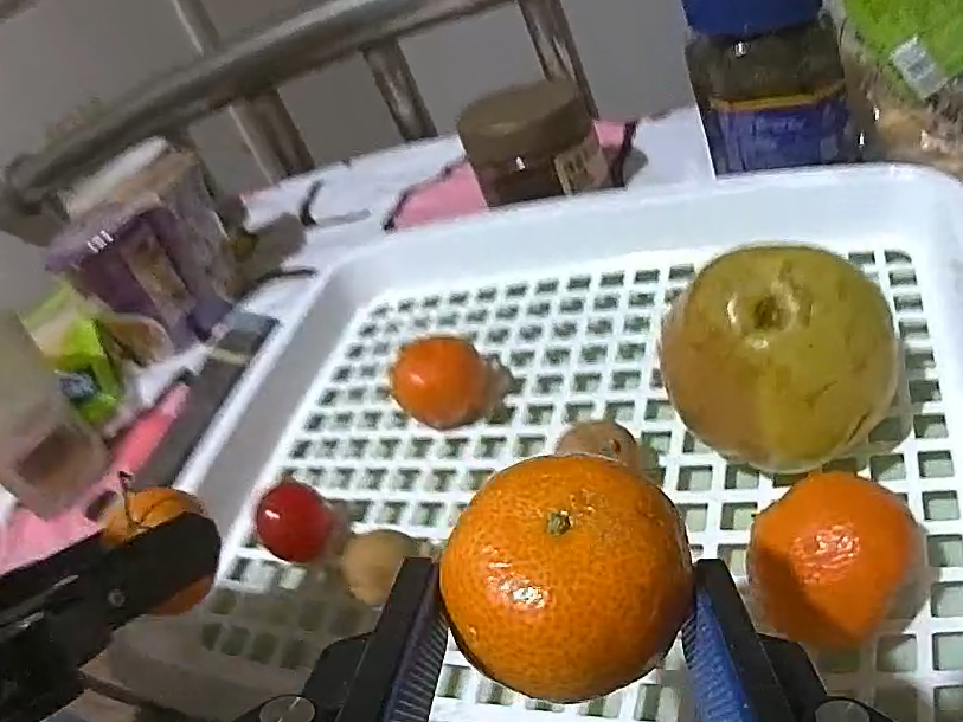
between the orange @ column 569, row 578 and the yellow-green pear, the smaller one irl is the orange.
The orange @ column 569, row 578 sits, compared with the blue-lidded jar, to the left in the photo.
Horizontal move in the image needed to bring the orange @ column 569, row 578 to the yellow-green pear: right.
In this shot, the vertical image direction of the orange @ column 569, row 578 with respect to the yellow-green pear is down.
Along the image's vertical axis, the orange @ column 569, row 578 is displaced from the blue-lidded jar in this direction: down.
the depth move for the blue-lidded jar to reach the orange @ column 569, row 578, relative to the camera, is closer
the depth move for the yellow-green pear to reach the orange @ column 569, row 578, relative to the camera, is closer
